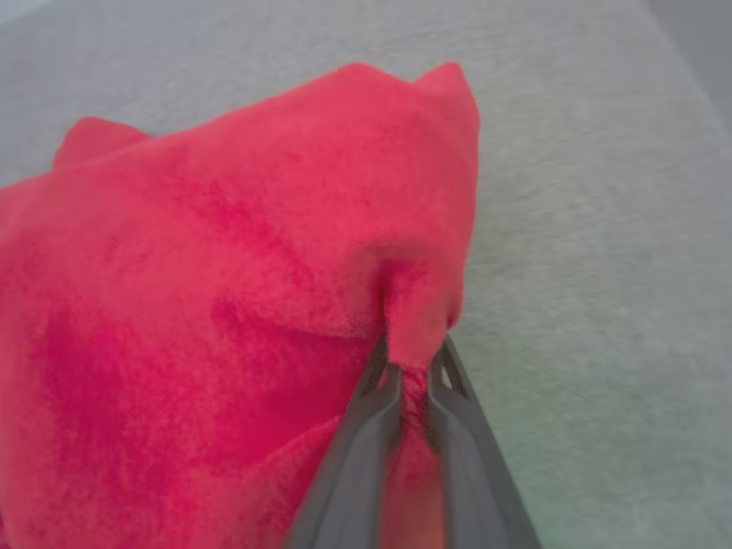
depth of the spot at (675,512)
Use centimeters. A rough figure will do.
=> Estimated at 11 cm.
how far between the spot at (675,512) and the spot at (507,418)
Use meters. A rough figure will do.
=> They're about 0.06 m apart.
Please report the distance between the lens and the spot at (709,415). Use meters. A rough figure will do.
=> It's 0.12 m away.
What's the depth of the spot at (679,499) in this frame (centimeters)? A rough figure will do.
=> The depth is 11 cm.
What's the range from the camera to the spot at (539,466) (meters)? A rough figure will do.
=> Looks like 0.13 m.
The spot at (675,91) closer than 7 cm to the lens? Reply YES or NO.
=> NO.
